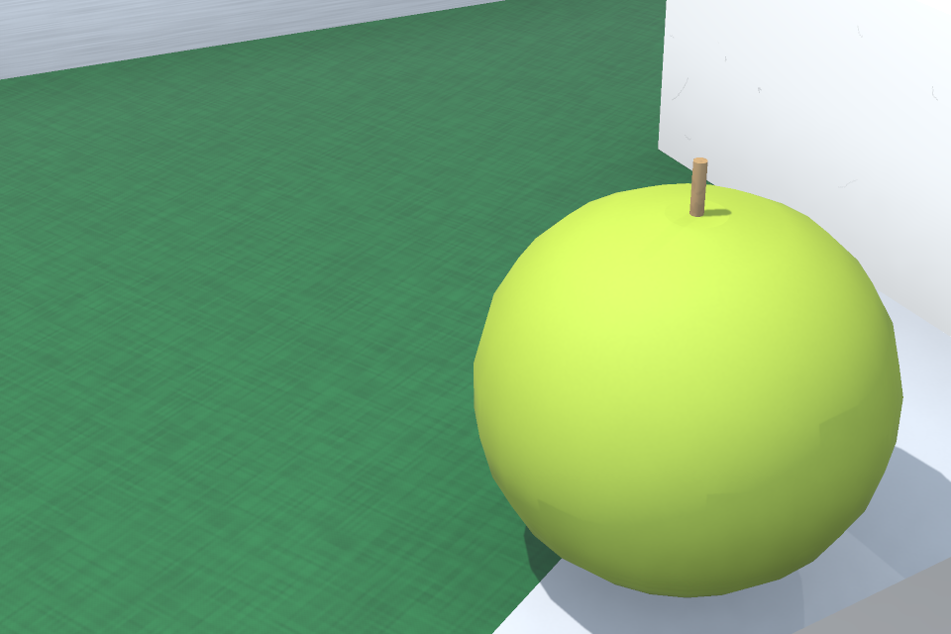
Prompt: From the camera, how far is the surface at (17, 69)? Report lengths in metres.
Response: 0.526 m

Prompt: What is the depth value of the surface at (468, 385)? Report lengths in metres.
Response: 0.369 m

Prompt: Please compare the surface at (123, 308) and the surface at (529, 476) and say which is nearer to the camera.
Response: the surface at (529, 476)

Prompt: How far away from the viewer does the surface at (643, 334) sit? Report lengths in metres.
Response: 0.267 m

Prompt: Please verify whether the lens is less than 0.73 m from the surface at (382, 393).
Response: yes

Prompt: Tell me the distance between the camera and the surface at (881, 273). Report lengths in metres.
Response: 0.402 m

